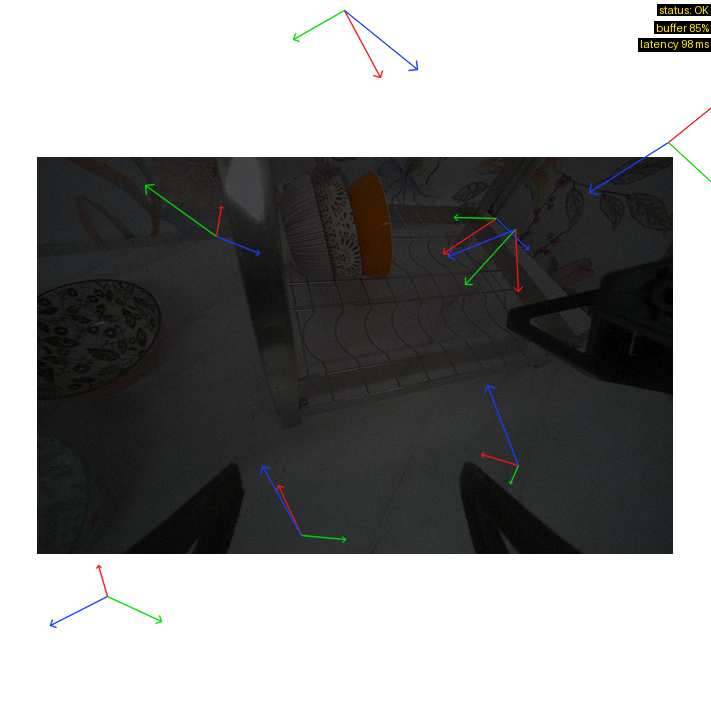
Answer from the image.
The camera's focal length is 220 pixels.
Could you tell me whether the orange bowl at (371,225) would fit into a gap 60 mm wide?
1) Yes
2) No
1)
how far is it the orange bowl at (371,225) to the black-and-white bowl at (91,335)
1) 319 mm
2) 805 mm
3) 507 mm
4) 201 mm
1)
